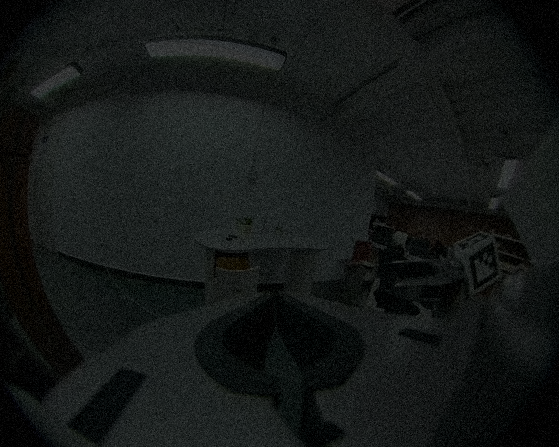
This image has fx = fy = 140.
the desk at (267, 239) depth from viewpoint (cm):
119
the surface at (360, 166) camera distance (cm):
192
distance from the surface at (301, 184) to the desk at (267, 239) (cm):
84
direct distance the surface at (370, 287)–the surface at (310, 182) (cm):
184
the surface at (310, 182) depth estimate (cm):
166
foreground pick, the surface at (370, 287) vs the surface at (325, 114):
surface at (325, 114)
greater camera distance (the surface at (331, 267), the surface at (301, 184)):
surface at (331, 267)
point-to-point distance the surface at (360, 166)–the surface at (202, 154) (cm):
220
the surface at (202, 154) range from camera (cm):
123
